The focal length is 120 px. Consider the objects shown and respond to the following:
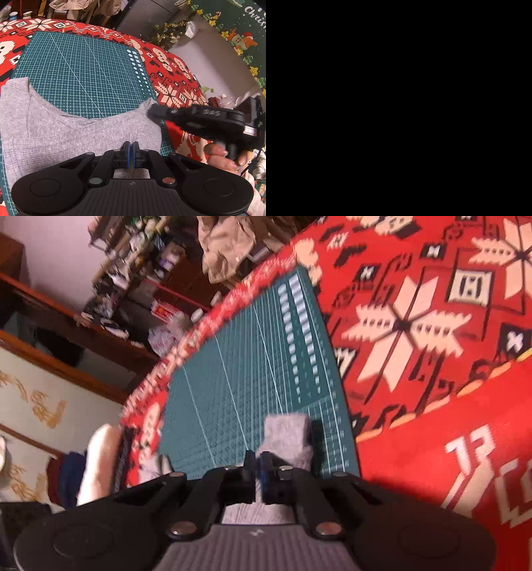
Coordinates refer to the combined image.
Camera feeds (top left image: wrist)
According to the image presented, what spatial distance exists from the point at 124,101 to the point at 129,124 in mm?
66

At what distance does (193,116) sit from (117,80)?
0.158 metres

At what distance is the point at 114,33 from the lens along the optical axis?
0.333 meters

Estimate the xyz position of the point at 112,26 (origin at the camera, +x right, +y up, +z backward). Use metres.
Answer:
(-0.257, 1.152, -1.269)

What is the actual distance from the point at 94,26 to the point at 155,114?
1.083ft

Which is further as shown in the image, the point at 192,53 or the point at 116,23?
the point at 116,23

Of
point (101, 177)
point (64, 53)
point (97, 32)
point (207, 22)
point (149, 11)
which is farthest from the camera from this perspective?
point (149, 11)

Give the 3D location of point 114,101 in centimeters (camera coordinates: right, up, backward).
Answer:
(-3.2, 2.6, -21.2)

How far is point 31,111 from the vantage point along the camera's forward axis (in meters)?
0.107

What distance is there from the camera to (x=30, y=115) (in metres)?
0.104

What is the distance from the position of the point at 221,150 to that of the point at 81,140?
195 mm

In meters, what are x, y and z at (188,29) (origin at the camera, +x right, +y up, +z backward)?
(0.573, 0.895, -0.953)

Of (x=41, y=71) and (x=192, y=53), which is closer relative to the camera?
(x=41, y=71)

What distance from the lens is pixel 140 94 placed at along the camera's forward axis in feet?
0.836

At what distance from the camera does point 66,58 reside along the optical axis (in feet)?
0.641

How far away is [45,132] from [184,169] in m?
0.135

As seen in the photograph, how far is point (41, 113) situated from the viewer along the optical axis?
0.115 m

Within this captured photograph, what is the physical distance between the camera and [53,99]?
0.153 m

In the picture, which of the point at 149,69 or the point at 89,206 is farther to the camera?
the point at 149,69

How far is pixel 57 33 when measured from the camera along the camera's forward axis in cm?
20.7

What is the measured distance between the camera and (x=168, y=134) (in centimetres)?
24.6

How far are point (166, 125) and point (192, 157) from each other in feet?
0.345

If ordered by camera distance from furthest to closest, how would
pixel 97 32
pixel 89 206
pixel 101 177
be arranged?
pixel 97 32 → pixel 101 177 → pixel 89 206
